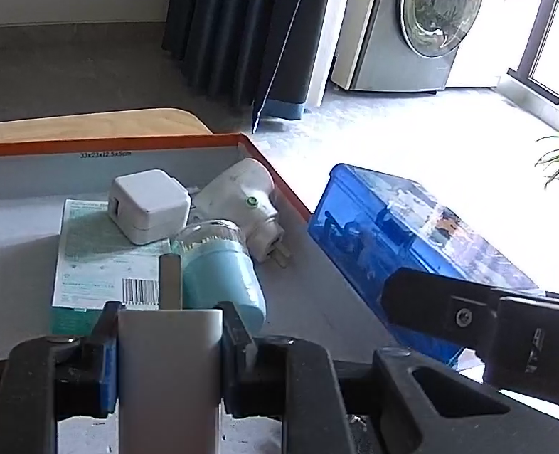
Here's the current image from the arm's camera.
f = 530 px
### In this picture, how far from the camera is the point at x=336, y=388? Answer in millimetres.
87 millimetres

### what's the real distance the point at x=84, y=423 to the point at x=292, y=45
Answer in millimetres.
1232 millimetres

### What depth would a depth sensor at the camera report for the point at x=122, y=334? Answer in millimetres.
115 millimetres

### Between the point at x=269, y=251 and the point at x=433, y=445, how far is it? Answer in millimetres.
307 millimetres

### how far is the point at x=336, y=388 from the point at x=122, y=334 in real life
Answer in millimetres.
53 millimetres

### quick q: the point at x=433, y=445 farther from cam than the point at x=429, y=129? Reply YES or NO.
NO

